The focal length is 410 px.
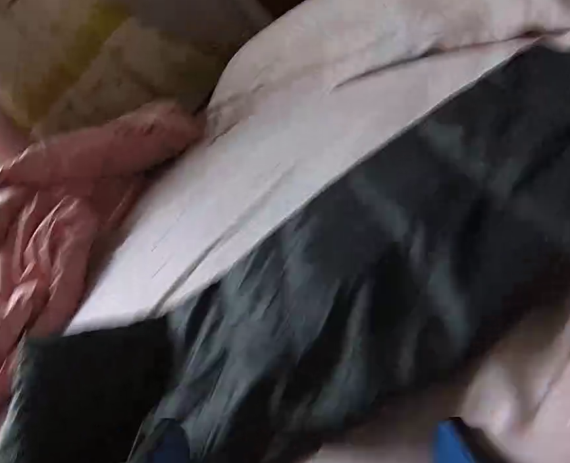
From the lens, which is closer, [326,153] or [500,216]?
[500,216]

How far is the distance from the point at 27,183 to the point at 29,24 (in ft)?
1.664

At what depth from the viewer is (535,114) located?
13.7 centimetres

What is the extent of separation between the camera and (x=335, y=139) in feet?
0.955

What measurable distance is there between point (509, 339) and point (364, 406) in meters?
0.046

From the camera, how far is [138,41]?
896 millimetres

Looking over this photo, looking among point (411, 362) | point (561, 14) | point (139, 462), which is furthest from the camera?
point (561, 14)

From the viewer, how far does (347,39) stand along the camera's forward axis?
387mm

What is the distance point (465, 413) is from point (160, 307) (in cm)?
24.7

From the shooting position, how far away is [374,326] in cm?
11.9

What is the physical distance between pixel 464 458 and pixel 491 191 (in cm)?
9.0

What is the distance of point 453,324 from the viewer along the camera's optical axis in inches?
4.09

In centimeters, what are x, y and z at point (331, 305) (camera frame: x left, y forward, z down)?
(-1.5, 13.1, 2.4)

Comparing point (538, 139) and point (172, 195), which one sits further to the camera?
point (172, 195)

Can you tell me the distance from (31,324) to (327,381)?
22.77 inches

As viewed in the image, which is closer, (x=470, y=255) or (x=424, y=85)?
(x=470, y=255)

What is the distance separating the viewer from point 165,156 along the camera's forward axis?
2.486 ft

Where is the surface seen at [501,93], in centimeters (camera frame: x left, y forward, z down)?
(-9.7, 16.2, -6.9)

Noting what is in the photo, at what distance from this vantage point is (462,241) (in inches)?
4.73

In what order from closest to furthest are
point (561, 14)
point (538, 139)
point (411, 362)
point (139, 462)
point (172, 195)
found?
point (139, 462), point (411, 362), point (538, 139), point (561, 14), point (172, 195)

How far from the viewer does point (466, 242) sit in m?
0.119

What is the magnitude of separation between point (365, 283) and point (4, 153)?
42.87 inches

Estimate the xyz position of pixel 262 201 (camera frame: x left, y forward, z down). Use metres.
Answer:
(0.017, 0.299, -0.022)
